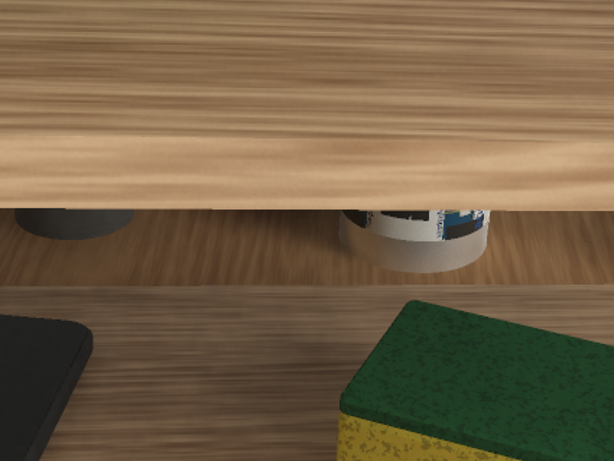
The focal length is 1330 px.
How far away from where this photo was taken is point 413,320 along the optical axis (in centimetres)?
44.6

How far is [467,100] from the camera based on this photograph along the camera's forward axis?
0.794 ft

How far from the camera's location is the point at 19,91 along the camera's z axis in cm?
23.6

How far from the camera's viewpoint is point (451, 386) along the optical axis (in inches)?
16.17

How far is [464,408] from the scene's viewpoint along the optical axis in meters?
0.401

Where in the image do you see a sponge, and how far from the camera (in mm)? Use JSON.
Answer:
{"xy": [526, 424], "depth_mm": 394}

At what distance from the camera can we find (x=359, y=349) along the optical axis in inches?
18.89

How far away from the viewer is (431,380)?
0.413m

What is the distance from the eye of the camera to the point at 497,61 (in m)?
0.261
